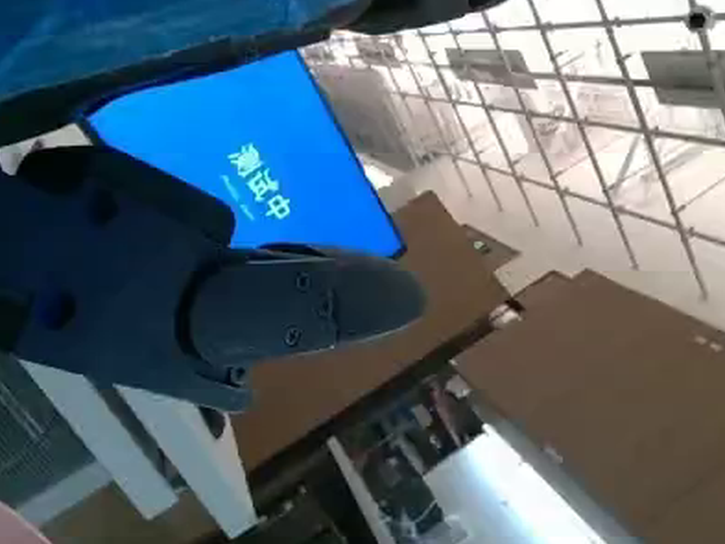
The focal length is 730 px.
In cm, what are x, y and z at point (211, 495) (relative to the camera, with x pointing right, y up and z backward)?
(-25.7, -37.8, -126.7)

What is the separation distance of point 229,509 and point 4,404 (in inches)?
20.61

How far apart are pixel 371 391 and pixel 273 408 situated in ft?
1.691

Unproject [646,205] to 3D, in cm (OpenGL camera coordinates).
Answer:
(165.2, 38.7, -415.3)

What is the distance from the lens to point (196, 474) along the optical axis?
4.122ft

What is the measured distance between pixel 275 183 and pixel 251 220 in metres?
0.077

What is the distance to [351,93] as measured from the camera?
5649 millimetres

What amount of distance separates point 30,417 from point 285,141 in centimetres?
76.2

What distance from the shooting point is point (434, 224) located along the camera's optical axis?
4.426 meters

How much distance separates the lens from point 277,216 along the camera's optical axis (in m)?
1.273

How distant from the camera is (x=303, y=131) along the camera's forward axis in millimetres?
1259

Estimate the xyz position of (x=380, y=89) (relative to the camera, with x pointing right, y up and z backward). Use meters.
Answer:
(0.147, 1.456, -5.677)

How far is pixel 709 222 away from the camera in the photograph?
381.9 cm

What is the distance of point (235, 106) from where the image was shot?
47.96 inches

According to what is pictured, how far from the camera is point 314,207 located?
1.288m

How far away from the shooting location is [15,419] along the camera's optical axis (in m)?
1.455

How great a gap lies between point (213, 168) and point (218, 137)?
0.177ft
